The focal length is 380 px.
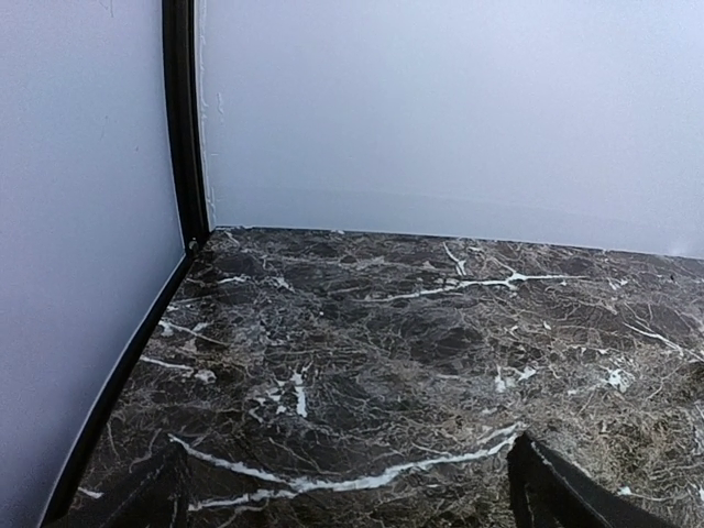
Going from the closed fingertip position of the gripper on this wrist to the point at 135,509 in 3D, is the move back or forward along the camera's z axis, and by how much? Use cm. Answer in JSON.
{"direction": "back", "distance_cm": 3.0}

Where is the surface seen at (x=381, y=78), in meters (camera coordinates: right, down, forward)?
(0.044, -0.214, 0.396)

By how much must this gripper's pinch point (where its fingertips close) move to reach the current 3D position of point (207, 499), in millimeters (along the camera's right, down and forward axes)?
(-78, 78, 82)

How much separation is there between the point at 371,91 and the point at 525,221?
26.8 cm

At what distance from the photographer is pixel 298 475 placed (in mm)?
195

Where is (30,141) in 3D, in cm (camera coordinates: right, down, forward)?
(-20.7, -8.2, 18.1)

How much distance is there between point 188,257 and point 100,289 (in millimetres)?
182

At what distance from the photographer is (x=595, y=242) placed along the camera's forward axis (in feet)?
1.595

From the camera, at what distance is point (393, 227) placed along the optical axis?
19.16 inches

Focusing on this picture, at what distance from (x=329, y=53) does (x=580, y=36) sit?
318 millimetres

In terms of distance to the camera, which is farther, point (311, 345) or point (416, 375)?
point (311, 345)

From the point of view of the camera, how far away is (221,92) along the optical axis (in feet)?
1.336

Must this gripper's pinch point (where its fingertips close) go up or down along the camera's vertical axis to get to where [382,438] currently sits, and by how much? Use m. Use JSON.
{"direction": "down", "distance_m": 0.055}

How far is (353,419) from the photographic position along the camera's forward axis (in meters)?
0.233

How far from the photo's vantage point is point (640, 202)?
451mm

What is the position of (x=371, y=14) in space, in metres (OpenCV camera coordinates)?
(0.032, -0.280, 0.358)

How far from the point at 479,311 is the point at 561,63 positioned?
330 millimetres

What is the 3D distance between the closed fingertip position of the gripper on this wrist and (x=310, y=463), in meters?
0.129

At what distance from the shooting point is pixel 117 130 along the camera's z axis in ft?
0.951

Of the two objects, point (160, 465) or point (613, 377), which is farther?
point (613, 377)

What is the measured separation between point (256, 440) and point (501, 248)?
36.5 cm

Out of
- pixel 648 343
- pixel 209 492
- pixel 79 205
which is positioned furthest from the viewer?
pixel 648 343

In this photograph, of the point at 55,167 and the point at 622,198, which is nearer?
the point at 55,167

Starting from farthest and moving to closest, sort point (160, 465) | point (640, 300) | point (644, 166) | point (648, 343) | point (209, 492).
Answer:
point (644, 166), point (640, 300), point (648, 343), point (209, 492), point (160, 465)

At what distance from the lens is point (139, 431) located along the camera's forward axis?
0.677 ft

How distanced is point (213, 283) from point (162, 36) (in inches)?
11.35

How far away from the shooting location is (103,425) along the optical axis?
0.206 metres
